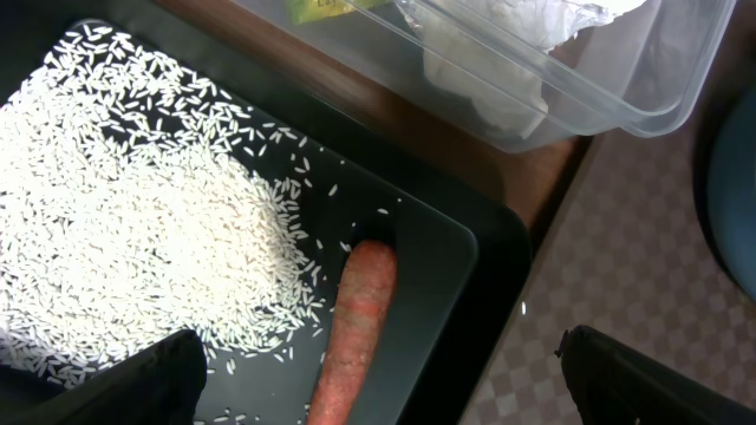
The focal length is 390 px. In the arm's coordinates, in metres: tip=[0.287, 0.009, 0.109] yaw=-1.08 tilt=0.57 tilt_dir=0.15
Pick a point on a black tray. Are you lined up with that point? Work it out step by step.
Black tray: at (461, 236)
Where the gripper would land: (337, 296)
Offset right in the image ~ 0.073 m
Offset up in the image ~ 0.031 m
Image right, in the arm's axes = (cos(yaw), sin(yaw)) = (cos(-1.08), sin(-1.08)) = (0.471, -0.882)
Image up, in the arm's axes = (-sin(yaw), cos(yaw)) = (0.882, 0.471)
Move = offset right * image right + offset up * image up = 0.073 * (0.471, -0.882) + 0.031 * (0.882, 0.471) = (0.062, -0.050) m
Goal = tip + move = (0.287, 0.009) + (0.062, -0.050) = (0.349, -0.041) m
Length of the move = sqrt(0.062**2 + (-0.050)**2) = 0.080 m
Lined up (within 0.02 m)? 0.080 >= 0.02, so no
